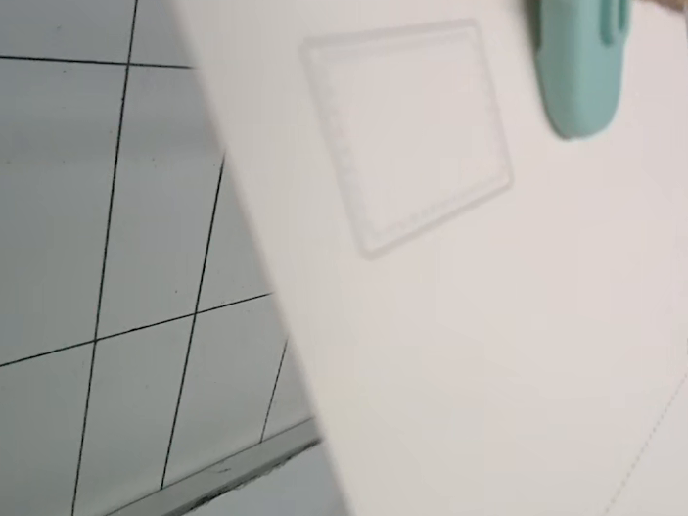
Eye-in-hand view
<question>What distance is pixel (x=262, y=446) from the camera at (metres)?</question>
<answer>0.586 metres</answer>
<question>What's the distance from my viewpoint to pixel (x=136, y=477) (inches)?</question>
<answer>21.2 inches</answer>
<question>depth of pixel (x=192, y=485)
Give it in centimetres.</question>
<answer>54.9 centimetres</answer>
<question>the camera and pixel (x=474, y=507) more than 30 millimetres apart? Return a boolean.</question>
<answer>true</answer>
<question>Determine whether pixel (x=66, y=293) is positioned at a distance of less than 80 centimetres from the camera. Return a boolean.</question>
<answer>true</answer>
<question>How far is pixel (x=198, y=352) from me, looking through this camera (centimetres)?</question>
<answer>51.6 centimetres</answer>
